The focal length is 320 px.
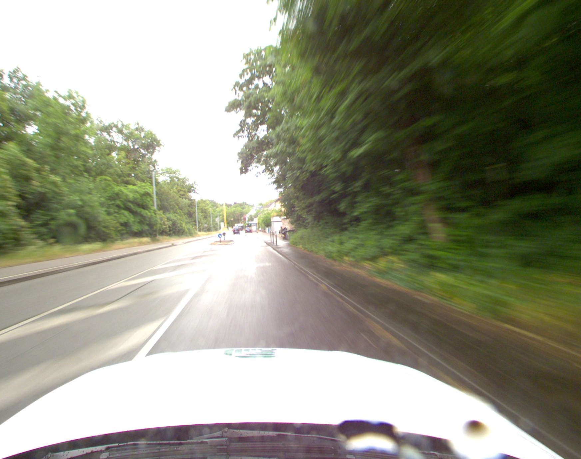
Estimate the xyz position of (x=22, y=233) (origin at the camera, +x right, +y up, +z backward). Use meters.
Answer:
(-14.25, -0.20, -15.37)

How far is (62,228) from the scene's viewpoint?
18096 millimetres

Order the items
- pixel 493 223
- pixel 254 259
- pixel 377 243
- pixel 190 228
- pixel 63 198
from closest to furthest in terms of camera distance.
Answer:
pixel 493 223 → pixel 377 243 → pixel 254 259 → pixel 63 198 → pixel 190 228

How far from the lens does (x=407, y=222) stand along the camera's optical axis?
26.1ft

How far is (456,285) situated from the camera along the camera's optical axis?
6.17 metres

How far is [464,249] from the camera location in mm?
6980

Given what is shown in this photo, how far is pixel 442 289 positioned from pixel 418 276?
1255 mm

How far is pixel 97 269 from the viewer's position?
11.9m

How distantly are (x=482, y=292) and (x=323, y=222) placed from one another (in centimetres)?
1262

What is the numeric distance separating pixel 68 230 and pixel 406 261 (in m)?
19.2

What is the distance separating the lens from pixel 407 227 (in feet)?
26.5

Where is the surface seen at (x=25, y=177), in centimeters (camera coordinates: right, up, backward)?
(-1586, 303, -1727)

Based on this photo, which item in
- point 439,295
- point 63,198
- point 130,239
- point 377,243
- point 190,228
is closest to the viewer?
point 439,295

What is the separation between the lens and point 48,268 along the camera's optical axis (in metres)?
11.2

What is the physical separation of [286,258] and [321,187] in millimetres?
3620

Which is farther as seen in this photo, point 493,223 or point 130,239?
point 130,239

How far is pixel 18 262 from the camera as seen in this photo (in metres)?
13.0

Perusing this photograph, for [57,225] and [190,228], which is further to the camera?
[190,228]

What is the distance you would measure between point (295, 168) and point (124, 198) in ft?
75.5

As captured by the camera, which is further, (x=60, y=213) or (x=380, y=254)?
(x=60, y=213)

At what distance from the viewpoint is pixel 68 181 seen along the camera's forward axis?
69.7 feet

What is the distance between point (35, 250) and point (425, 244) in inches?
668

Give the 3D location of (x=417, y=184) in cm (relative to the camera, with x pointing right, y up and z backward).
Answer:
(267, 96, -745)
